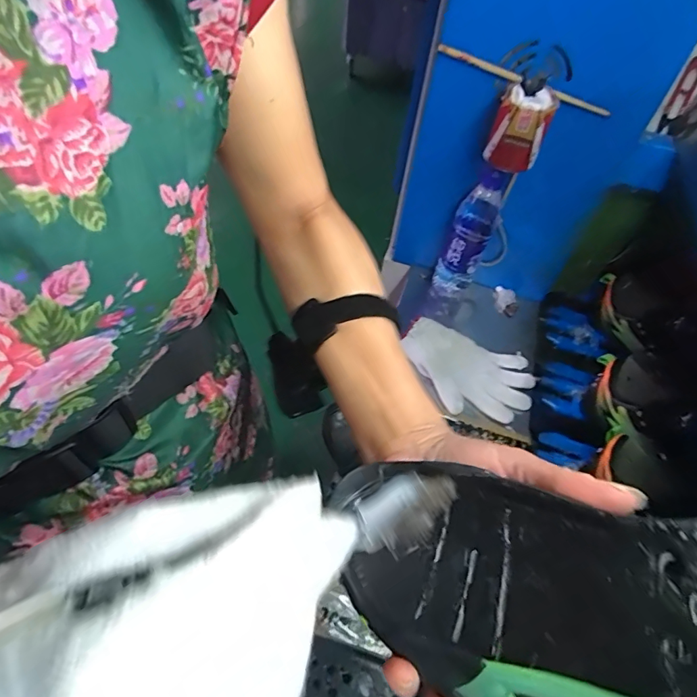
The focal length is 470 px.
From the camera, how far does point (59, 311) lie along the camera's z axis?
18.0cm

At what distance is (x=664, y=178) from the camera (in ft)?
1.956

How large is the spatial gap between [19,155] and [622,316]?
83.9 cm

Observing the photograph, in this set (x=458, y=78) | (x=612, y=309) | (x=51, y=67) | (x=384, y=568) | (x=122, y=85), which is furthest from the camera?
(x=612, y=309)

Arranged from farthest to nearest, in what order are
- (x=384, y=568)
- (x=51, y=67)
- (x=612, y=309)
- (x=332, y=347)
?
(x=612, y=309), (x=332, y=347), (x=384, y=568), (x=51, y=67)

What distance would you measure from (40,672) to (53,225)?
13.9cm

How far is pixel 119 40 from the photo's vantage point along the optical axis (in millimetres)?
169

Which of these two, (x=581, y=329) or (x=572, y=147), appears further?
(x=581, y=329)

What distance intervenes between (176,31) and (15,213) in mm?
94

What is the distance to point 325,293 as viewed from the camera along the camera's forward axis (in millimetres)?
346

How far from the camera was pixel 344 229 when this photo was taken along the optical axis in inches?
14.60

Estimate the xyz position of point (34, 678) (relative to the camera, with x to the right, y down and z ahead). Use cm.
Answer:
(-9.3, 9.8, 14.3)

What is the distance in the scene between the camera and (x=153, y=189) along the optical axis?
195 millimetres

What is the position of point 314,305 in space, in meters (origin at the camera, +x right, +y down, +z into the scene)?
(-0.025, -0.032, 0.345)

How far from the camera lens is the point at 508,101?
557mm

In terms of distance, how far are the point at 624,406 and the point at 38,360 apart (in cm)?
69.8

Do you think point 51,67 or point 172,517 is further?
point 172,517

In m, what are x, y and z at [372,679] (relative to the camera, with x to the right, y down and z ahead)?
(0.022, 0.311, 0.451)

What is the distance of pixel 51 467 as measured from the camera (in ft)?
0.921

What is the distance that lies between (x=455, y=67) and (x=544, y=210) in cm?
26.4

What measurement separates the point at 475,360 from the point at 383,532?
517 mm

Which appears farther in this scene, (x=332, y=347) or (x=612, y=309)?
(x=612, y=309)

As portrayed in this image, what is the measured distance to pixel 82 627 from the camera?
142 millimetres
